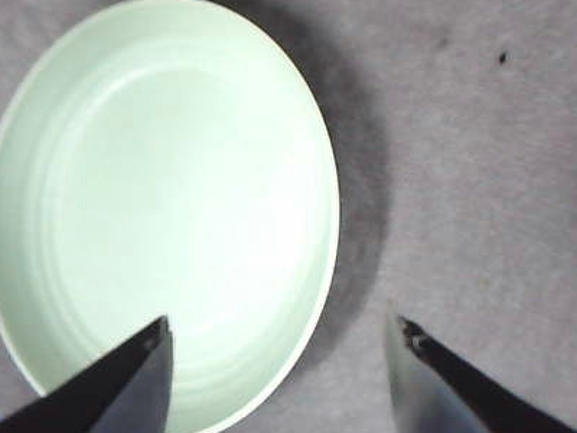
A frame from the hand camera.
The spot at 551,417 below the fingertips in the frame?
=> yes
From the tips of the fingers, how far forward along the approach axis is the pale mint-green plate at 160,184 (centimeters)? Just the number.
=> 19.1
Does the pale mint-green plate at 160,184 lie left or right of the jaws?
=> left
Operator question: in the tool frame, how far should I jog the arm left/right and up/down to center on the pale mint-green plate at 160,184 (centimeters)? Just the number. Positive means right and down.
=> (-5.9, 3.0)
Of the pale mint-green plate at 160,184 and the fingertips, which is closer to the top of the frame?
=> the pale mint-green plate at 160,184
